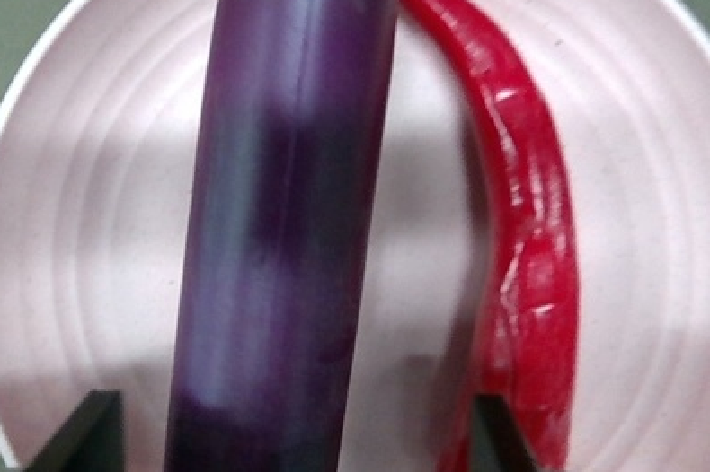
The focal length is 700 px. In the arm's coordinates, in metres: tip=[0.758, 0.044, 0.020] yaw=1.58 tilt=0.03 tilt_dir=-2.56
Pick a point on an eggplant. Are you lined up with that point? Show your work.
Eggplant: pixel (310, 0)
Where the gripper would land: (298, 416)
Error right in the picture ~ 0.006 m
Error up in the picture ~ 0.093 m
Picture right, in the arm's axes = (cos(yaw), sin(yaw)) = (cos(1.58), sin(1.58)) = (-0.009, 1.000)
Picture up, in the arm's axes = (-sin(yaw), cos(yaw)) = (-1.000, -0.009)
Move = error right * picture right + error up * picture up = 0.006 * (-0.009, 1.000) + 0.093 * (-1.000, -0.009) = (-0.093, 0.005) m
New position = tip + move = (0.758, 0.044) + (-0.093, 0.005) = (0.665, 0.049) m
Distance to move = sqrt((-0.093)**2 + 0.005**2) = 0.093 m
Lined up (within 0.02 m)? 0.093 >= 0.02, so no
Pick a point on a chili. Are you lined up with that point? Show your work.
Chili: pixel (522, 361)
Where the gripper would land: (298, 416)
Error right in the picture ~ 0.052 m
Error up in the picture ~ 0.013 m
Picture right, in the arm's axes = (cos(yaw), sin(yaw)) = (cos(1.58), sin(1.58)) = (-0.009, 1.000)
Picture up, in the arm's axes = (-sin(yaw), cos(yaw)) = (-1.000, -0.009)
Move = error right * picture right + error up * picture up = 0.052 * (-0.009, 1.000) + 0.013 * (-1.000, -0.009) = (-0.013, 0.052) m
New position = tip + move = (0.758, 0.044) + (-0.013, 0.052) = (0.745, 0.096) m
Distance to move = sqrt((-0.013)**2 + 0.052**2) = 0.054 m
Lined up (within 0.02 m)? 0.054 >= 0.02, so no
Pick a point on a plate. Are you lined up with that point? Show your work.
Plate: pixel (78, 203)
Where the gripper would land: (298, 416)
Error right in the picture ~ -0.058 m
Error up in the picture ~ 0.049 m
Picture right, in the arm's axes = (cos(yaw), sin(yaw)) = (cos(1.58), sin(1.58)) = (-0.009, 1.000)
Picture up, in the arm's axes = (-sin(yaw), cos(yaw)) = (-1.000, -0.009)
Move = error right * picture right + error up * picture up = -0.058 * (-0.009, 1.000) + 0.049 * (-1.000, -0.009) = (-0.048, -0.058) m
New position = tip + move = (0.758, 0.044) + (-0.048, -0.058) = (0.710, -0.014) m
Distance to move = sqrt((-0.048)**2 + (-0.058)**2) = 0.075 m
Lined up (within 0.02 m)? 0.075 >= 0.02, so no
